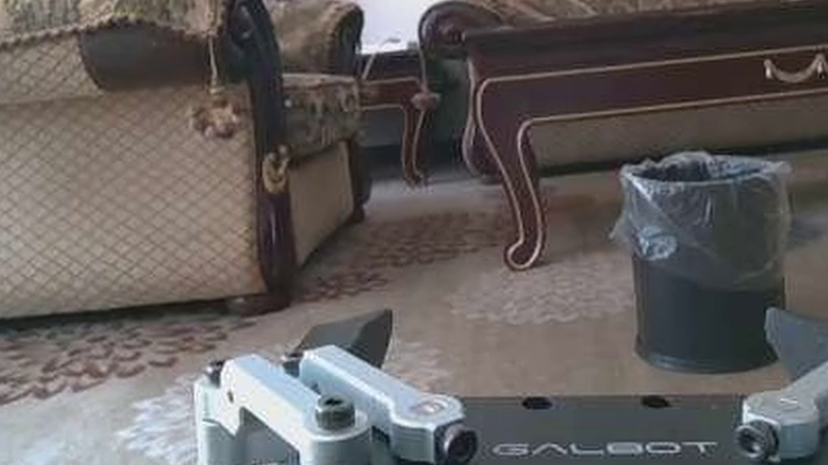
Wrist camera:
**Question:** To pick up the bin at x=703, y=263, how wide is it across? Round it.
**Answer:** About 8 in

